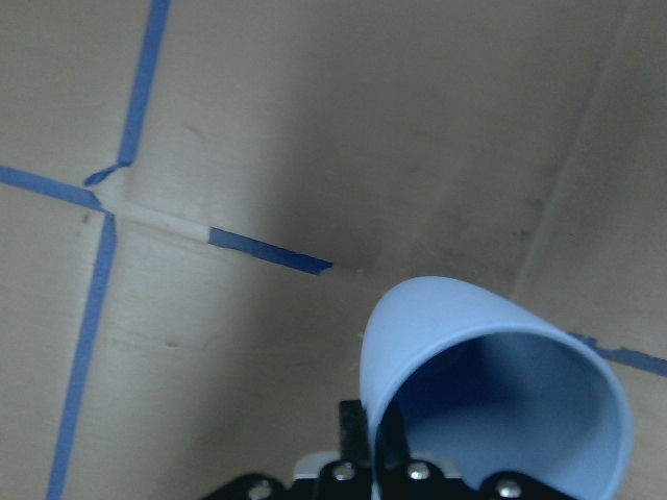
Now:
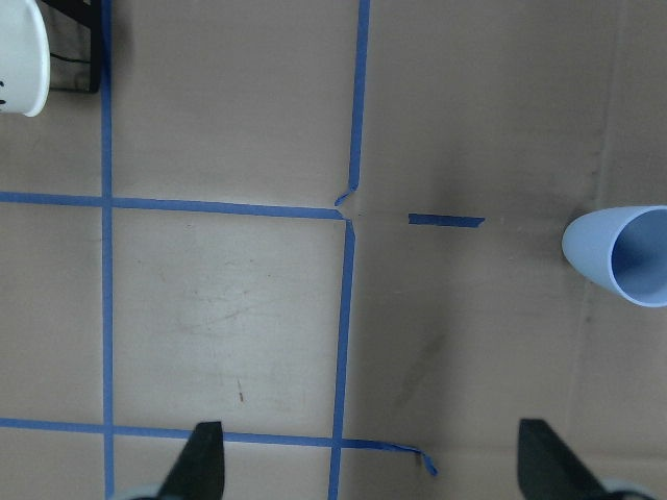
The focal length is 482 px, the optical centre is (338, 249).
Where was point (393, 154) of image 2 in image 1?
[200, 121]
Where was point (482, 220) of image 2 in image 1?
[327, 265]
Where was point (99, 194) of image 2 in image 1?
out of view
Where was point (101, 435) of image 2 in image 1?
out of view
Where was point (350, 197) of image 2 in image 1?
[116, 178]
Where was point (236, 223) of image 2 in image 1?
out of view
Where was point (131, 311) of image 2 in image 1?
out of view
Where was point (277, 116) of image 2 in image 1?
[11, 6]
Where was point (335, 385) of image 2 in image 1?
[52, 462]
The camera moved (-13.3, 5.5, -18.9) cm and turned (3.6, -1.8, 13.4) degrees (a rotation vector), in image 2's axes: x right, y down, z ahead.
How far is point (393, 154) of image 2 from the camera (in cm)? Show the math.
Match in image 1: (200, 121)
Lens distortion: small
Without the rotation = (200, 121) rotated by (-3.6, 1.8, -13.4) degrees = (196, 186)
Parallax in x = 196 - 393 = -197 px
Pixels from centre = 196 - 338 = -142 px
Depth = (focal length * move right - pixels from centre * move ahead) / parallax = (482 * (-13.3) - (-142) * (-18.9)) / (-197) = (-6410.6 - 2683.8) / (-197) = -9094.4 / (-197) = 46.2 cm
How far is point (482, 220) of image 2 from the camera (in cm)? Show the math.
Match in image 1: (327, 265)
Lens distortion: small
Without the rotation = (327, 265) rotated by (-3.6, 1.8, -13.4) degrees = (350, 296)
Parallax in x = 350 - 482 = -132 px
Pixels from centre = 350 - 338 = 12 px
Depth = (focal length * move right - pixels from centre * move ahead) / parallax = (482 * (-13.3) - 12 * (-18.9)) / (-132) = (-6410.6 - (-226.8)) / (-132) = -6183.8 / (-132) = 46.8 cm
